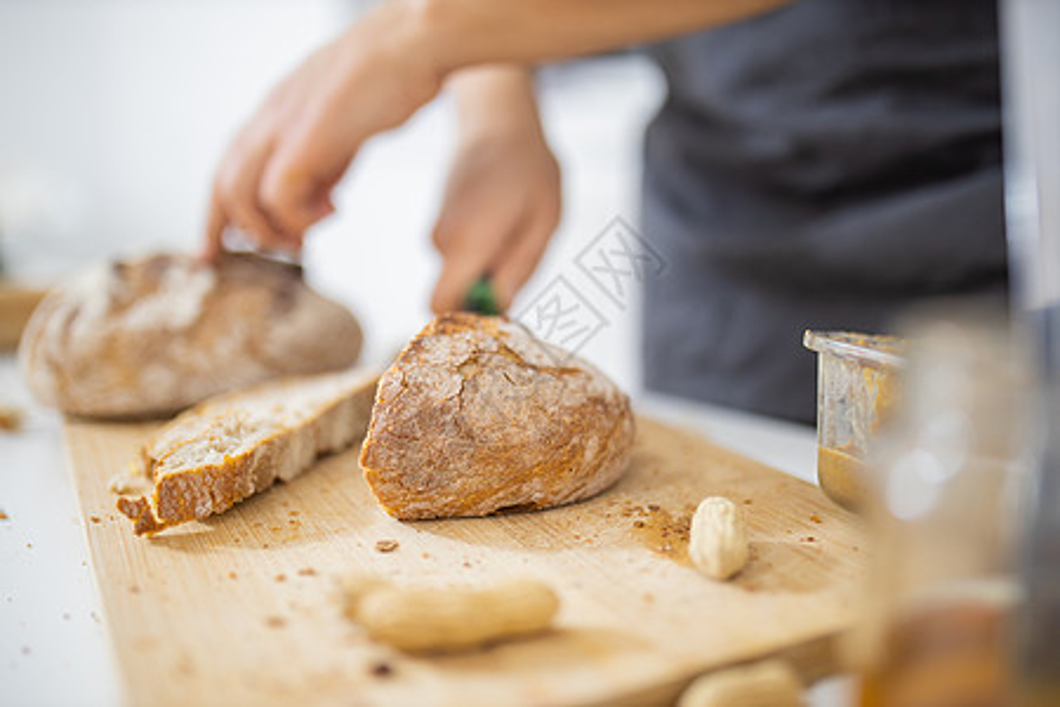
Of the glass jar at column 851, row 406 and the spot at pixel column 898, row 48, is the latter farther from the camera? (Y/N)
Y
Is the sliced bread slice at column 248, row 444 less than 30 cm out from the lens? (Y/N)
N
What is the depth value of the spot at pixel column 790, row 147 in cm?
72
